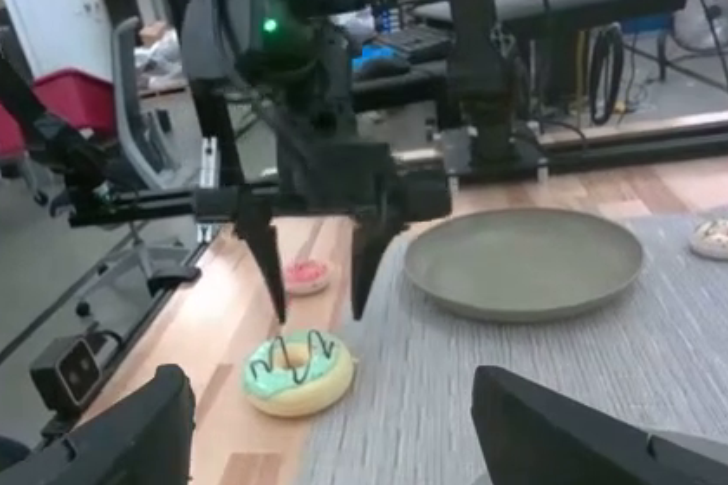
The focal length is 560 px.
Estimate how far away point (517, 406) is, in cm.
8.9
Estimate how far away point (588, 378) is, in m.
0.38
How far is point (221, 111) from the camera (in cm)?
75.6
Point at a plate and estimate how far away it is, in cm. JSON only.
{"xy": [531, 264], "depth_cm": 51.1}
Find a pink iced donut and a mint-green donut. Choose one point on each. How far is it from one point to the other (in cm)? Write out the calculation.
Pink iced donut: at (304, 272), depth ~ 56.5 cm
Mint-green donut: at (269, 380), depth ~ 40.1 cm
Gap in the image plane ~ 8.8 cm
Depth gap = 56.5 - 40.1 = 16.4 cm
Total distance = sqrt(gap in the image plane**2 + depth gap**2) = sqrt(8.8**2 + 16.4**2) = 18.6 cm
